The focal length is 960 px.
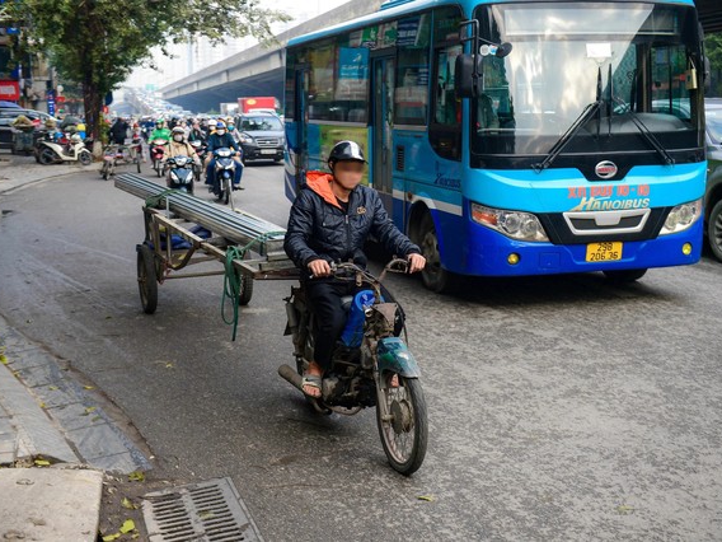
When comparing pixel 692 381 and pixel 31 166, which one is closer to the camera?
pixel 692 381

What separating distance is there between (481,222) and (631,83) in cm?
188

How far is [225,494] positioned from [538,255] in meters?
4.53

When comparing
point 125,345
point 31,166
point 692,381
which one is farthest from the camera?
point 31,166

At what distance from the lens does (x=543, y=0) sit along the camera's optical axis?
852 cm

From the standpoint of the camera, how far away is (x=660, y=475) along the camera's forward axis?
478 cm

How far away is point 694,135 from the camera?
8909 millimetres

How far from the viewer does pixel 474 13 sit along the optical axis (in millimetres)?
8483

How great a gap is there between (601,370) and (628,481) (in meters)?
2.02

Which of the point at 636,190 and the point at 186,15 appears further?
the point at 186,15

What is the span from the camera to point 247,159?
31.7m

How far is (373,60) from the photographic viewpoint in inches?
441

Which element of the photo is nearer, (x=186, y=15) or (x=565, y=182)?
(x=565, y=182)

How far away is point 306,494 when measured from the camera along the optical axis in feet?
15.1

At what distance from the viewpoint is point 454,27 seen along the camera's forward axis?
8914 mm

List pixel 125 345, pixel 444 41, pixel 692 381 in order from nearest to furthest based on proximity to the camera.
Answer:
pixel 692 381, pixel 125 345, pixel 444 41

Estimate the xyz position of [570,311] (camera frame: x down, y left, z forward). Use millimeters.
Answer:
(360, -1880, 8577)

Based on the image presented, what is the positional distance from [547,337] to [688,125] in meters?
2.75

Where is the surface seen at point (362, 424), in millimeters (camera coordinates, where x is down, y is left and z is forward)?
(906, -11, 5652)

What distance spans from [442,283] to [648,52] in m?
2.89

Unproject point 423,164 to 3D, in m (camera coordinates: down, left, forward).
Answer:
(-1.07, -0.64, 9.66)

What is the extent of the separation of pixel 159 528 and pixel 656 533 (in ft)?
7.15

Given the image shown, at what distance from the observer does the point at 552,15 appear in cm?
851
